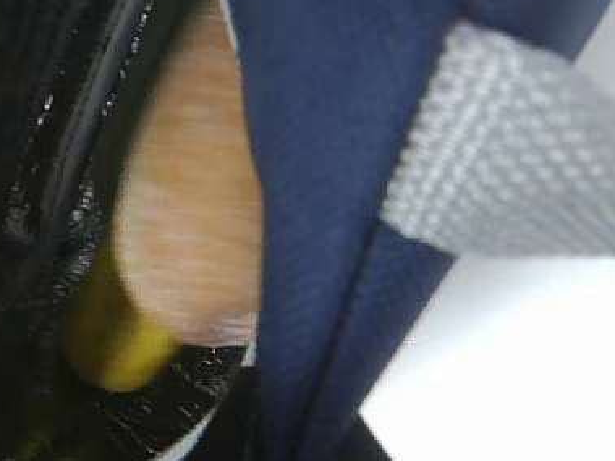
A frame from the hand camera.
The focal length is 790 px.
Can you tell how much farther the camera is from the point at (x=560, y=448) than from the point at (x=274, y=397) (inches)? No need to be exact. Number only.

7

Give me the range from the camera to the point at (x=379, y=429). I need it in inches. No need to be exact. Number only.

12

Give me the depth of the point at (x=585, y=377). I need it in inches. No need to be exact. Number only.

11

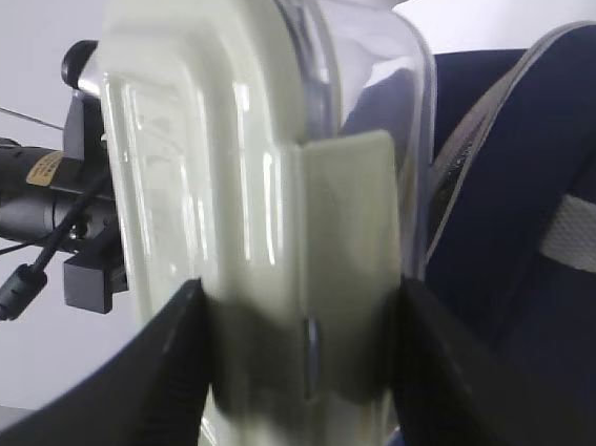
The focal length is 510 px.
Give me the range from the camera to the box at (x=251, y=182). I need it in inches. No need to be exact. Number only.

4

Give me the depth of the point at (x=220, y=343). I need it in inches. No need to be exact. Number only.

4

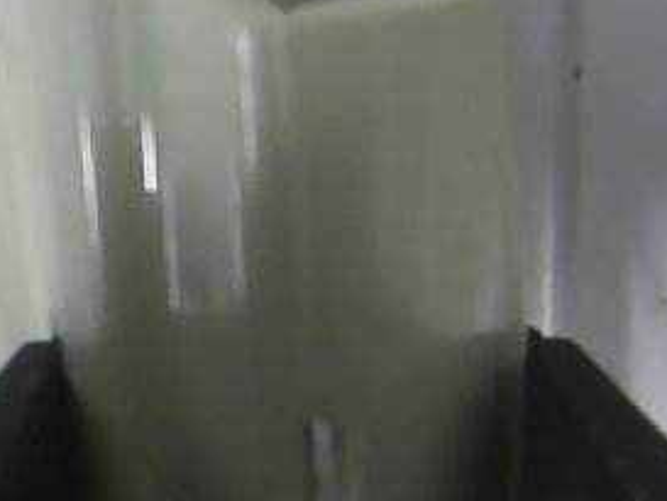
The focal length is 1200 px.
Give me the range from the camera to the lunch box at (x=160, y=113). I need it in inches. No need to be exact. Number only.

4

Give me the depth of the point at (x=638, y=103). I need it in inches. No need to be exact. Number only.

5

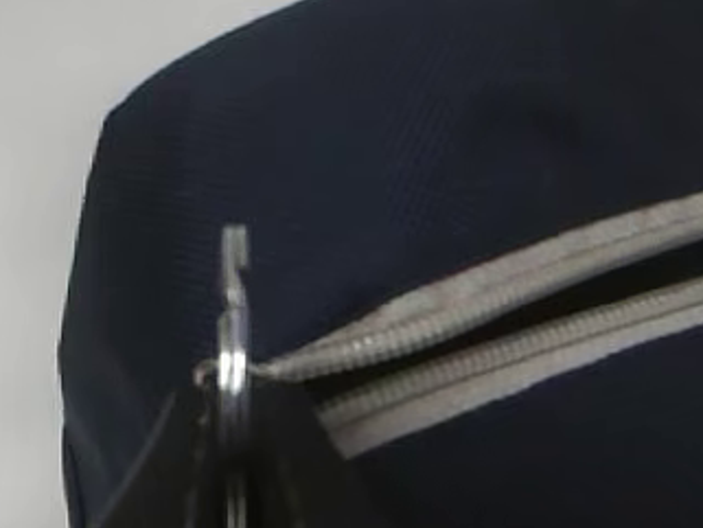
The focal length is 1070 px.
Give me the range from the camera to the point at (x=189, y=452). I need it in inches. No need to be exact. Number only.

4

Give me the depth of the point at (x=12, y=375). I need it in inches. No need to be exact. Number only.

14

